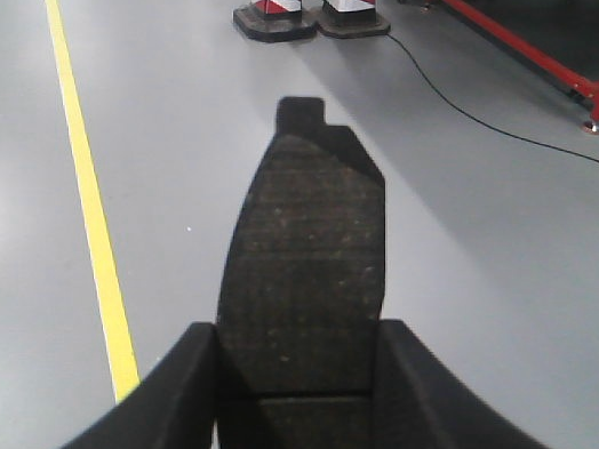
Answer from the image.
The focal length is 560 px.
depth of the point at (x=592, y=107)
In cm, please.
230.4cm.

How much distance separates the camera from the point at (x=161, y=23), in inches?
107.8in.

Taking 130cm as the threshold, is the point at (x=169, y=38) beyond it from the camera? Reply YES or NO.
YES.

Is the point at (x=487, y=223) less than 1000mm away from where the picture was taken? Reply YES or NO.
NO.

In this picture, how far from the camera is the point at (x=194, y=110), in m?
2.153m.

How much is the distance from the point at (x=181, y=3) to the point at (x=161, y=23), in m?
0.281m.

